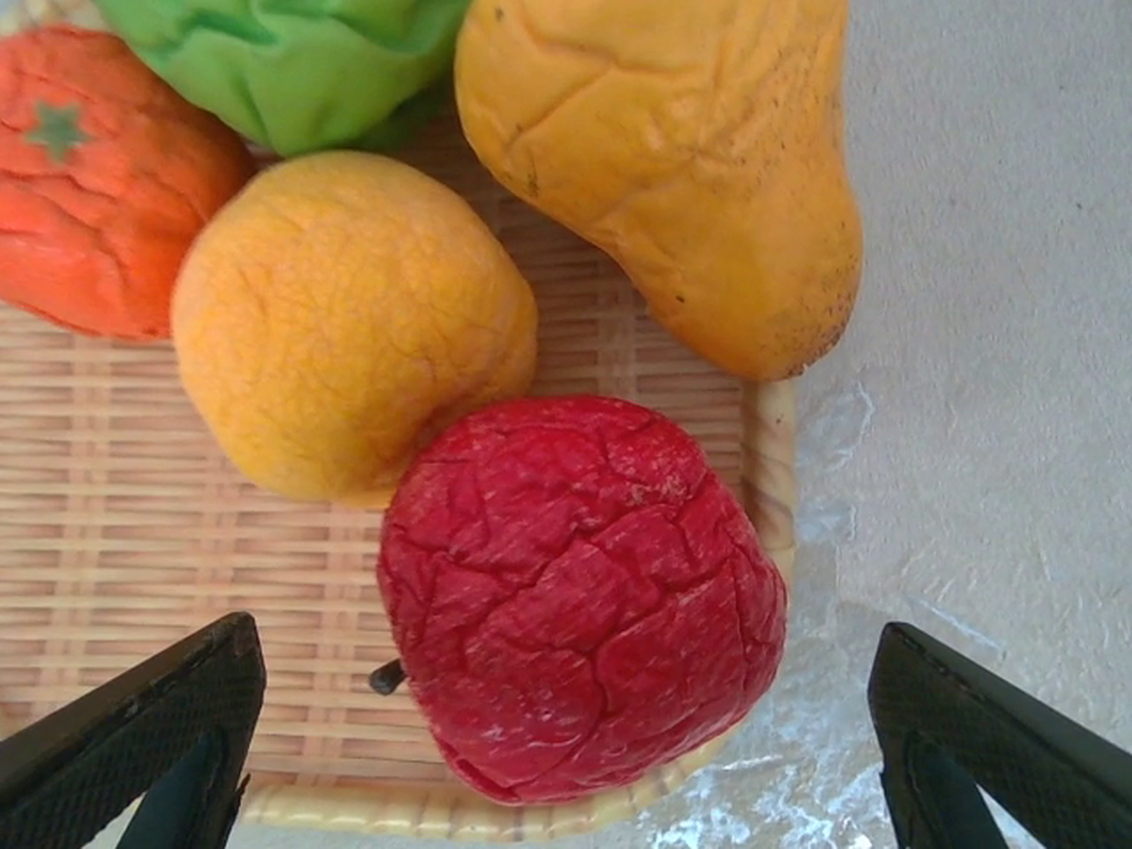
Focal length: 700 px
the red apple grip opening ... 5 centimetres.
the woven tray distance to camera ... 17 centimetres.
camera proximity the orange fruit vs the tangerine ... The orange fruit.
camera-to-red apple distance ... 9 centimetres.
